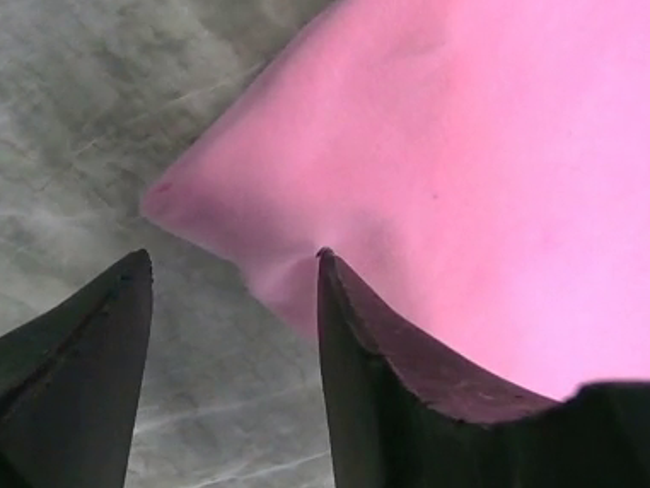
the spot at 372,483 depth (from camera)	3.2 in.
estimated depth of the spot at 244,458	8.5 in.
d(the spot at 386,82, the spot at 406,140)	0.6 in.
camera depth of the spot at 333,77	5.7 in.
